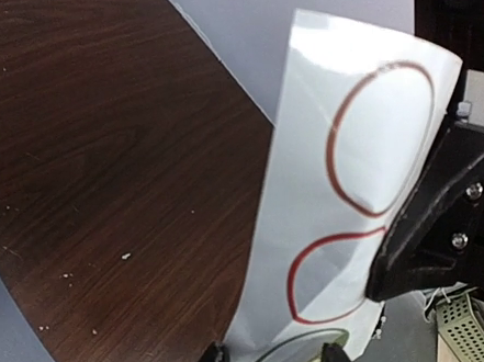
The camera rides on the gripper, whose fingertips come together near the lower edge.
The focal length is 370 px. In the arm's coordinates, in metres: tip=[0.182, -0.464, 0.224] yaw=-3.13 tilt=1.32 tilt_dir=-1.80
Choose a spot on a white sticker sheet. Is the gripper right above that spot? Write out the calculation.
White sticker sheet: at (350, 168)
Where the gripper would land: (276, 359)
Error right in the image: about -0.031 m (as if seen from straight overhead; perspective puts the point's pixel right of the landing spot)
Error up in the image: about 0.015 m
Image right, in the arm's axes = (cos(yaw), sin(yaw)) = (cos(-3.13), sin(-3.13)) = (-1.000, -0.012)
Image up, in the arm's axes = (-sin(yaw), cos(yaw)) = (0.012, -1.000)
Move = error right * image right + error up * image up = -0.031 * (-1.000, -0.012) + 0.015 * (0.012, -1.000) = (0.031, -0.015) m
Target = tip + move = (0.182, -0.464) + (0.031, -0.015) = (0.213, -0.479) m
Length of the move = sqrt(0.031^2 + (-0.015)^2) = 0.034 m
Lined up (within 0.02 m)? 0.034 >= 0.02, so no
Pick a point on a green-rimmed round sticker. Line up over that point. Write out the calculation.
Green-rimmed round sticker: at (295, 360)
Where the gripper would land: (276, 359)
Error right in the image: about 0.004 m
Error up in the image: about 0.000 m
Image right, in the arm's axes = (cos(yaw), sin(yaw)) = (cos(-3.13), sin(-3.13)) = (-1.000, -0.012)
Image up, in the arm's axes = (-sin(yaw), cos(yaw)) = (0.012, -1.000)
Move = error right * image right + error up * image up = 0.004 * (-1.000, -0.012) + 0.000 * (0.012, -1.000) = (-0.004, 0.000) m
Target = tip + move = (0.182, -0.464) + (-0.004, 0.000) = (0.178, -0.464) m
Length of the move = sqrt((-0.004)^2 + 0.000^2) = 0.004 m
Lined up before moving (within 0.02 m)? 0.004 < 0.02, so yes
